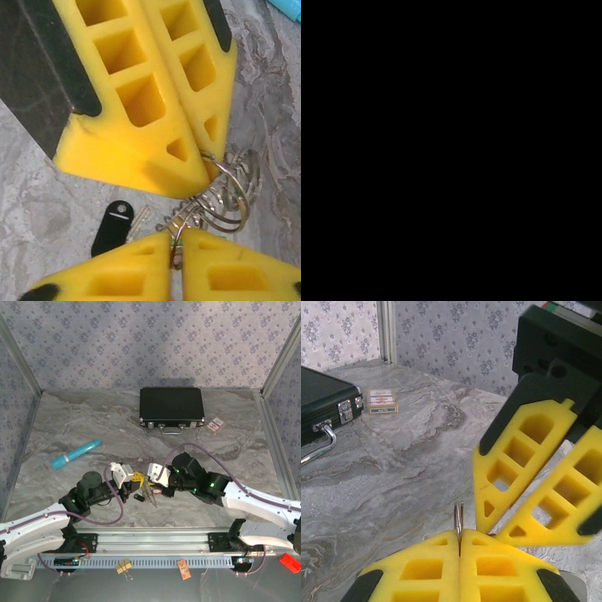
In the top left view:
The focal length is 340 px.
Operator: State whether the dark key at <111, 224> appears left or right of the gripper.
Robot: left
Operator: Does the TCP fall short of the dark key at <111, 224> after 6 cm along its heading? Yes or no?
Robot: Yes.
